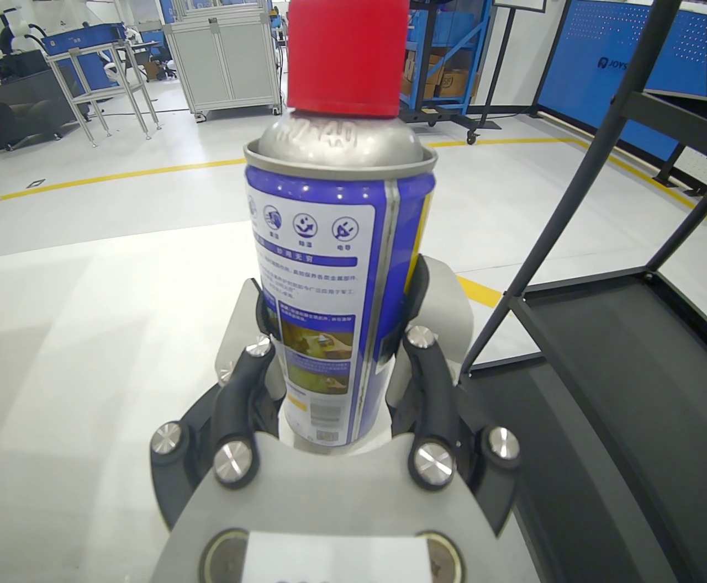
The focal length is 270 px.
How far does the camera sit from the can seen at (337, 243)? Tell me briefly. Seen from the camera, the can seen at (337, 243) lies at a depth of 73 millimetres.
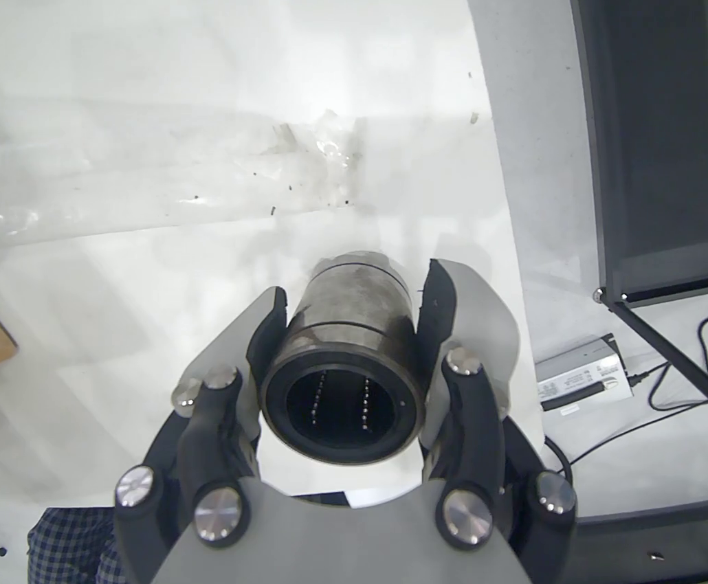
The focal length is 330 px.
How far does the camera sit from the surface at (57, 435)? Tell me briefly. Seen from the camera, the surface at (57, 435) lies at a depth of 264 millimetres.
